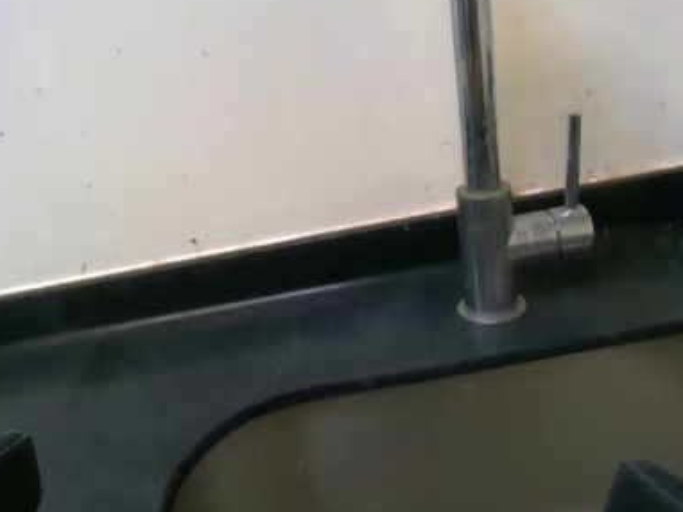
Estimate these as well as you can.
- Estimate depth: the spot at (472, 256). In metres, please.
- That's 0.412m.
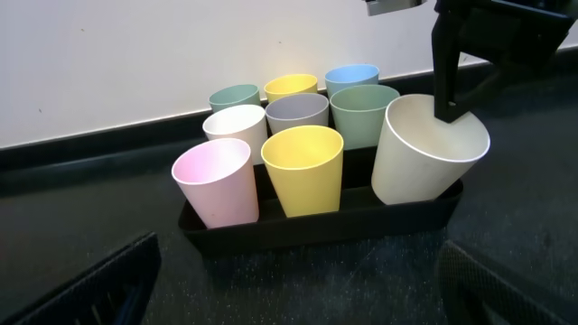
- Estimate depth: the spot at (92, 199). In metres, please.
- That's 0.413m.
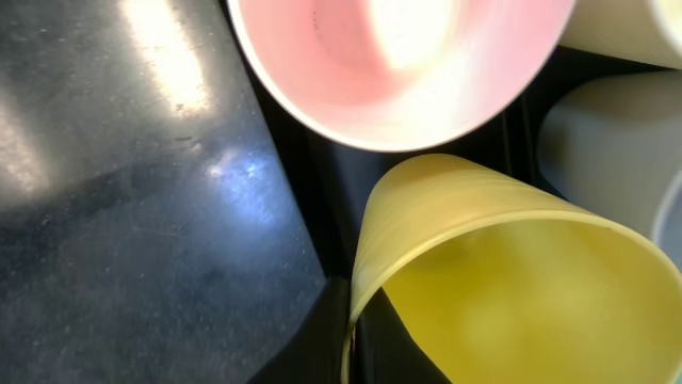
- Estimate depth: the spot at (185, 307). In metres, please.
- That's 0.200m.
